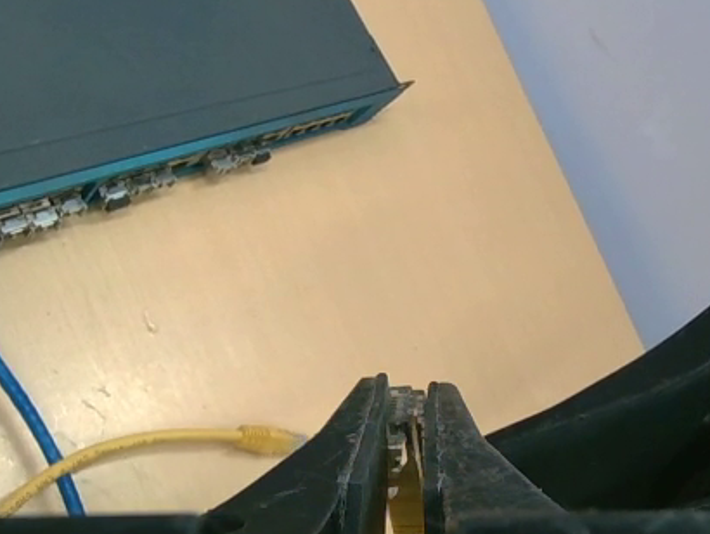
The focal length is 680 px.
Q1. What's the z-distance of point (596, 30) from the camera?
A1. ~25.3in

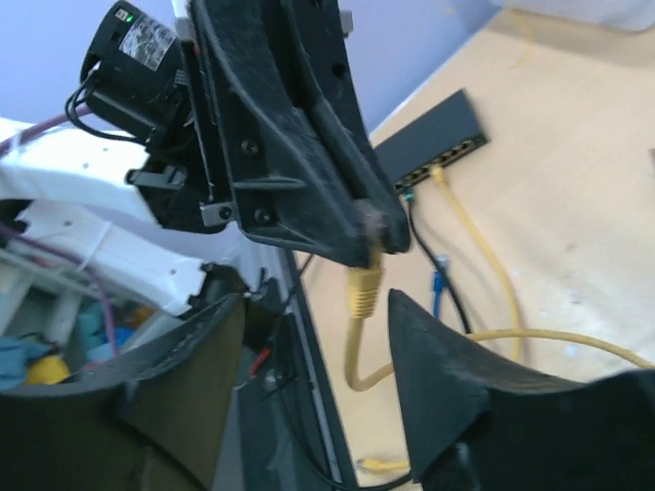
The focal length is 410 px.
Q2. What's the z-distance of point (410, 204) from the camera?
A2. ~20.6in

